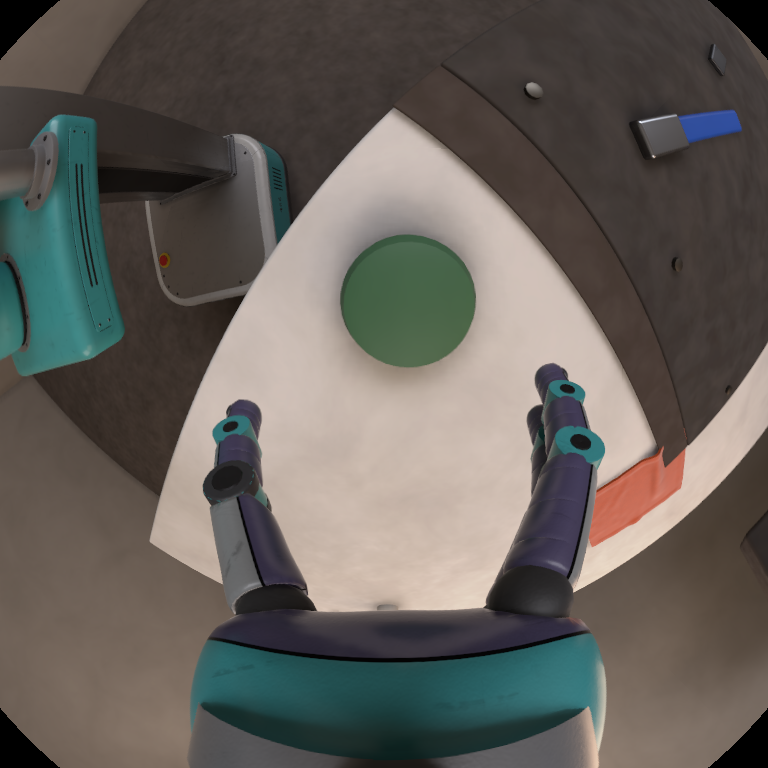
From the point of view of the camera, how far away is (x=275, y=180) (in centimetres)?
65.9

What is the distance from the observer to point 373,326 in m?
0.23

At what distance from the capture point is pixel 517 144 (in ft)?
0.58

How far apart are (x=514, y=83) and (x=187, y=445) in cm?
54.8

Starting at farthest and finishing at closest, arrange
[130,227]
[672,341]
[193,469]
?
[130,227], [193,469], [672,341]

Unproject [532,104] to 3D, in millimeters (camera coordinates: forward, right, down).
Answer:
(153, 124, -232)

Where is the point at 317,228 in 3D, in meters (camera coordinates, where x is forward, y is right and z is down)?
(0.226, -0.055, -0.130)

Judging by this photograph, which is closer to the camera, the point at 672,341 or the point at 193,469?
the point at 672,341

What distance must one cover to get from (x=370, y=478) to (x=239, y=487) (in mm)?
303

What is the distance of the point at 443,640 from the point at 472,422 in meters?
0.30

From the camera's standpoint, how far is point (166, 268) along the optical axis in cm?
70.4

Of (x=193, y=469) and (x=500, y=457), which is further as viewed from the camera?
(x=193, y=469)

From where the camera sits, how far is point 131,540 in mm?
1297

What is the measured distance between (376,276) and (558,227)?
0.549ft

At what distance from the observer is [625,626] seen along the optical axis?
2.852 feet

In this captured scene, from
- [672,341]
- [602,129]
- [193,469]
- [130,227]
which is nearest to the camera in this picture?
[602,129]

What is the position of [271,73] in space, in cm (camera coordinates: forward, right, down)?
(58.3, -38.1, -105.1)

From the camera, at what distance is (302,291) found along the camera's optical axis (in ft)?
0.83

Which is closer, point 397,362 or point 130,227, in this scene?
point 397,362

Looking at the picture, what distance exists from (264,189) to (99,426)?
1943 mm

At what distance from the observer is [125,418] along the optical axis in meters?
1.32

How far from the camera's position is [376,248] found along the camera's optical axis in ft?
0.68

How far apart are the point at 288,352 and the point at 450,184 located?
0.21 m
